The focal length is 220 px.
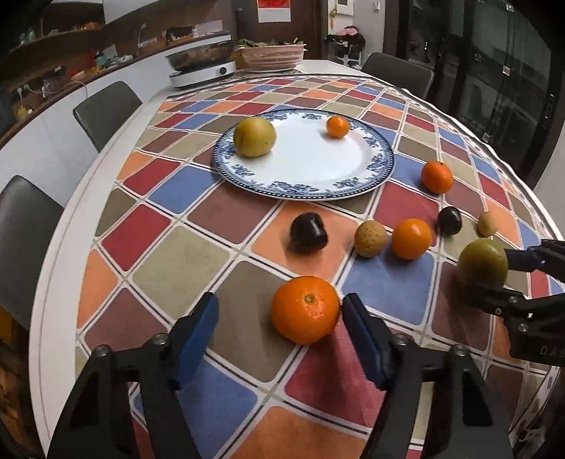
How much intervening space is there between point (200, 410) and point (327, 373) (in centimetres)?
8.2

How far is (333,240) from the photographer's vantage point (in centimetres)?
17.0

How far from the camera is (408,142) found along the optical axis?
0.930ft

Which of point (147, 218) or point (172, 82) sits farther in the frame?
point (172, 82)

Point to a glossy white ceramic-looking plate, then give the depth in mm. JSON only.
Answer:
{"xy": [303, 164], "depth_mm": 233}

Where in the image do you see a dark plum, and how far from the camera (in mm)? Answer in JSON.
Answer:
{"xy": [308, 232], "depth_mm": 150}

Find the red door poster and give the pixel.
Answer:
(273, 7)

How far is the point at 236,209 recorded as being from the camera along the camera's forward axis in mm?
197

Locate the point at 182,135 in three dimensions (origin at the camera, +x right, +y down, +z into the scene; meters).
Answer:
(-0.166, -0.160, 0.318)

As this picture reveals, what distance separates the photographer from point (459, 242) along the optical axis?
0.163 m

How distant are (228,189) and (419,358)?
0.207 m

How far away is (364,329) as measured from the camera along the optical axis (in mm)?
82

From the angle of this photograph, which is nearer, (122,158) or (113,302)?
(113,302)

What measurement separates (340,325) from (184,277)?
11.8 centimetres

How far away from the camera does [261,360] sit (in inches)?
4.55

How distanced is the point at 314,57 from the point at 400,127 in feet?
7.379

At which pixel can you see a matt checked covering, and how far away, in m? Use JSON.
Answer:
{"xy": [196, 218], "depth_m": 0.192}

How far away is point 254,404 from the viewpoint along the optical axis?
0.098 metres

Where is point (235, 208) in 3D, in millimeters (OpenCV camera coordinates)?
(-43, -20, 198)

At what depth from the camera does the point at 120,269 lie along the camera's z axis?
158 millimetres

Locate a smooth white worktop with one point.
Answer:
(60, 254)

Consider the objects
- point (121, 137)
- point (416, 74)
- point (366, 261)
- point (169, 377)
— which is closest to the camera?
point (169, 377)
